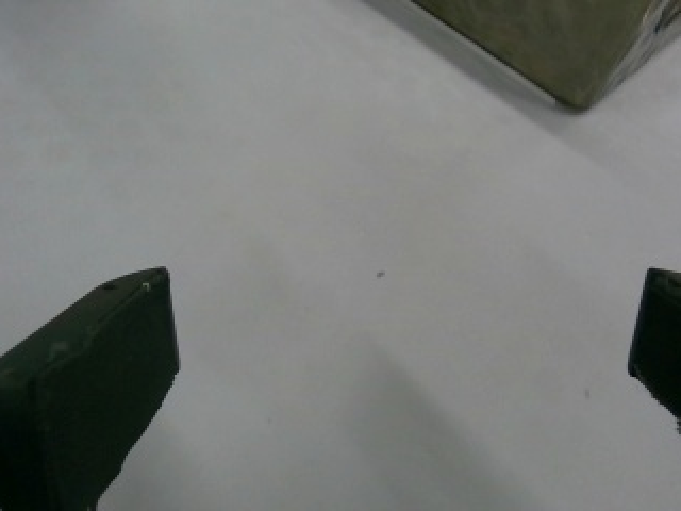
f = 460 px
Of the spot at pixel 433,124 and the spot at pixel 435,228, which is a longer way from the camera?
The spot at pixel 433,124.
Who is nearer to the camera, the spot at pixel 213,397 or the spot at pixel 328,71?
The spot at pixel 213,397.
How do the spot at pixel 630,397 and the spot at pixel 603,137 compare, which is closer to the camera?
The spot at pixel 630,397.
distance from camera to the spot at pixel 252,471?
14.2 cm.
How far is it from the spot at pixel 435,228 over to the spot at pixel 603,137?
10.3 cm.
